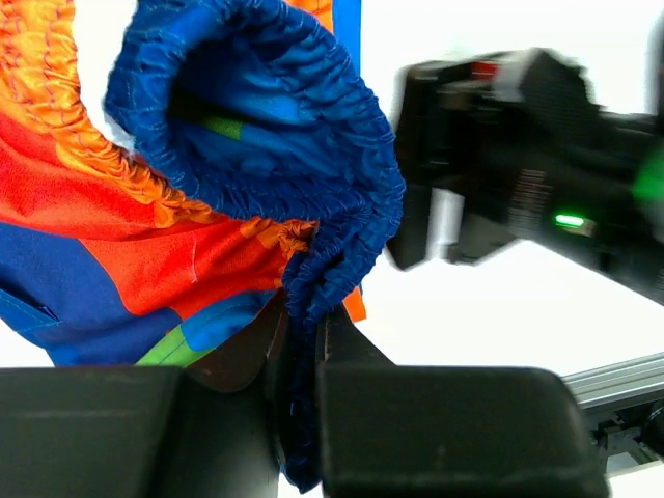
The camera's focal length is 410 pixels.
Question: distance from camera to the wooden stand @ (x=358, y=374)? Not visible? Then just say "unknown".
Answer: unknown

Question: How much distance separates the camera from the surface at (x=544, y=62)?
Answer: 16.2 centimeters

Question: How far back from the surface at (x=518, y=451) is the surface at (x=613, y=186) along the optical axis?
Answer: 10.8 centimeters

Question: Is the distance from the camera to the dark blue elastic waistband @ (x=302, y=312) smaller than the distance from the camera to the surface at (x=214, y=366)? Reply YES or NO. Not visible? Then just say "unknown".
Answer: NO

